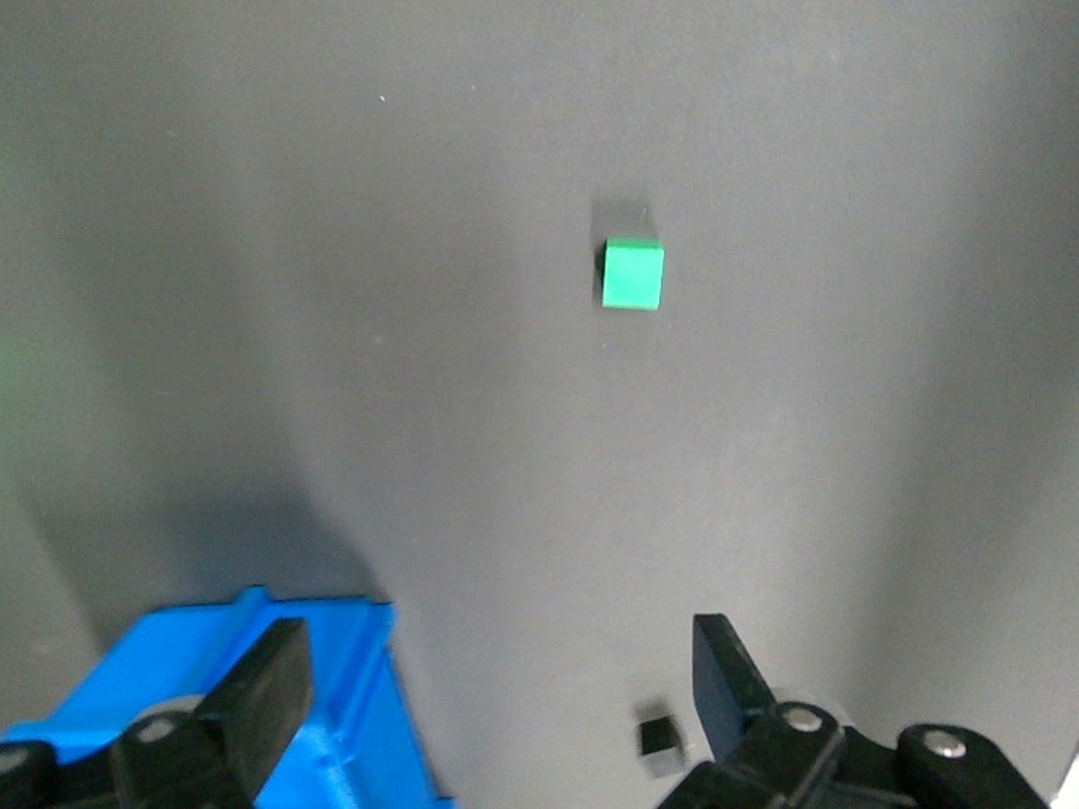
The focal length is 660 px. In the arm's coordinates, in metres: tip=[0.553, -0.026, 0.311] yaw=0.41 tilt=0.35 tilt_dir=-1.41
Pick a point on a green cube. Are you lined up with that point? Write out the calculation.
Green cube: at (631, 260)
Going straight down, the gripper lands at: (568, 309)
Gap right in the picture: about 0.041 m
Gap up in the picture: about 0.039 m
Picture right, in the arm's axes = (cos(yaw), sin(yaw)) = (cos(0.41), sin(0.41)) = (0.917, 0.399)
Picture up, in the arm's axes = (-sin(yaw), cos(yaw)) = (-0.399, 0.917)
Move = gap right * picture right + gap up * picture up = 0.041 * (0.917, 0.399) + 0.039 * (-0.399, 0.917) = (0.022, 0.052) m
New position = tip + move = (0.553, -0.026) + (0.022, 0.052) = (0.575, 0.026) m
Distance to move = sqrt(0.022^2 + 0.052^2) = 0.056 m
Lined up (within 0.02 m)? 0.056 >= 0.02, so no
